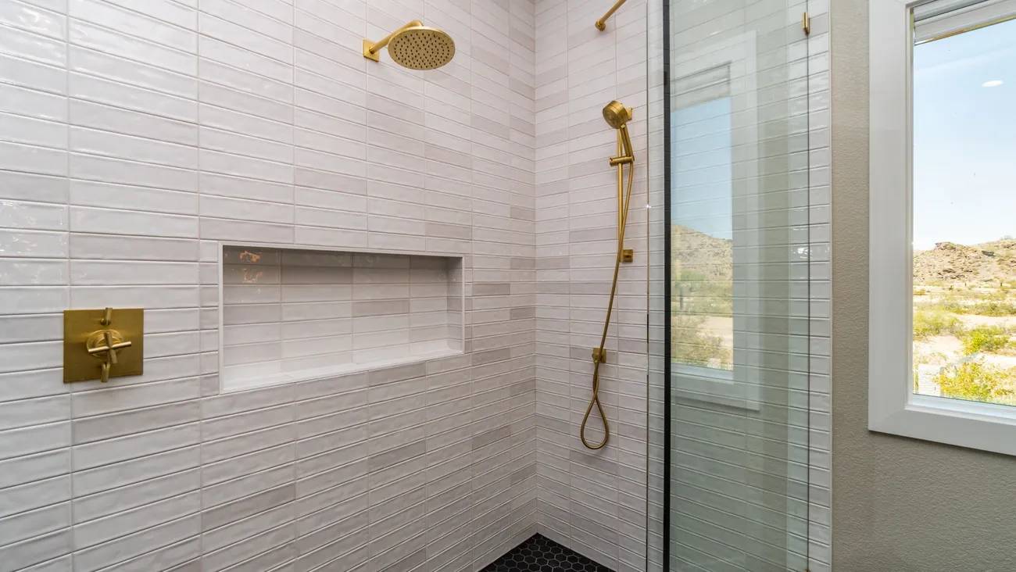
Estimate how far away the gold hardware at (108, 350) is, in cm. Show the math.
Endpoints: (62, 344), (143, 344)
Actual size ≈ 17.6 cm
Apparent size = 143 − 62 = 81 px
Focal length ≈ 410 px
Depth = focal length × actual size / apparent size = 410 × 17.6 / 81 = 89.1 cm
